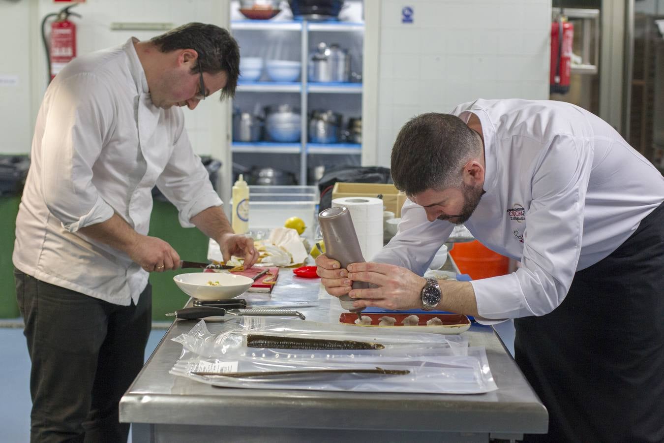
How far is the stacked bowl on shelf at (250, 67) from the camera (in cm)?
619.1
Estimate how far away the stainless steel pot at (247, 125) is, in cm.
620.7
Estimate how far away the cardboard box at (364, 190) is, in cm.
312.3
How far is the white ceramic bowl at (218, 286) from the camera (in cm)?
186.0
